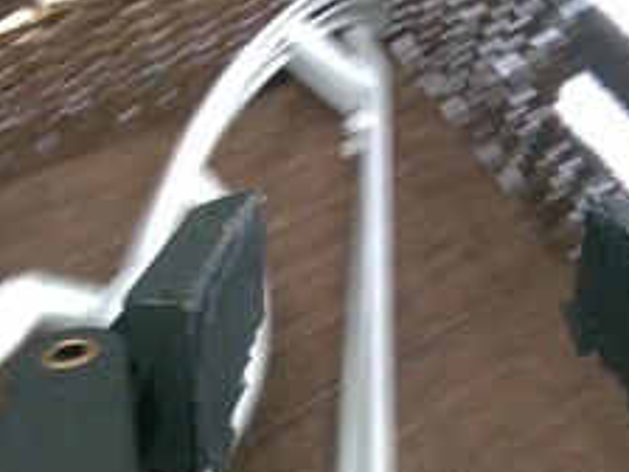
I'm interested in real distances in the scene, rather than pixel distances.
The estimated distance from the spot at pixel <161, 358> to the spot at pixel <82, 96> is 26.7 centimetres.
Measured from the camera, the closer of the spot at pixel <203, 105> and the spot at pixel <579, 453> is the spot at pixel <579, 453>.
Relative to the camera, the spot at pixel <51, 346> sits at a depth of 7.1 centimetres.
